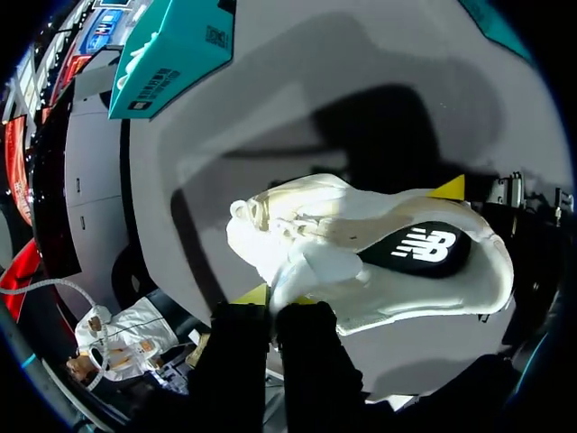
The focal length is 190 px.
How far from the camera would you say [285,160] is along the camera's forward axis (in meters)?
0.227

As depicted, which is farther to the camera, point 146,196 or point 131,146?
point 131,146

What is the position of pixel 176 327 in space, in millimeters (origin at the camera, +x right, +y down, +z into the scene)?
(-663, 695, 911)

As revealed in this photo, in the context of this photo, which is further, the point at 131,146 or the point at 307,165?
the point at 131,146

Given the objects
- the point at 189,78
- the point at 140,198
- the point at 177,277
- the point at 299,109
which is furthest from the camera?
the point at 140,198

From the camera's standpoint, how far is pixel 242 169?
26.5 cm

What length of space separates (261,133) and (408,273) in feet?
0.778

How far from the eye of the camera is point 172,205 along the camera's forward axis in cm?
40.1

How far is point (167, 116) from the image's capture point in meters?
0.355

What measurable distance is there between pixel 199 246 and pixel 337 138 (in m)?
0.329

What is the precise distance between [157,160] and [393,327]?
1.994 ft

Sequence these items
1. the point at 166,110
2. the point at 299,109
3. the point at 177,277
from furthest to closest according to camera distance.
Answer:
the point at 177,277 → the point at 166,110 → the point at 299,109

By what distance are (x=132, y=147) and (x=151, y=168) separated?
267mm

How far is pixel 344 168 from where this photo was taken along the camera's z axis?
0.631 ft

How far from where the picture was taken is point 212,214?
32.1cm

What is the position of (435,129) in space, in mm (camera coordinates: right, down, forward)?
(153, -86, 129)

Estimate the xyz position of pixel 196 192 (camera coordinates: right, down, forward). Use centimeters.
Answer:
(-16.1, -4.4, 33.5)

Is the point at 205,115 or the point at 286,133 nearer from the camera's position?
the point at 286,133

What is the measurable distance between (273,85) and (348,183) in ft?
0.525

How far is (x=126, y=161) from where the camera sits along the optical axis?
5.397 feet

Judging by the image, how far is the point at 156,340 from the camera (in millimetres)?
797

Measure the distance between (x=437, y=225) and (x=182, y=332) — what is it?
1.351 m

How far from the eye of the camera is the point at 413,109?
5.37 inches
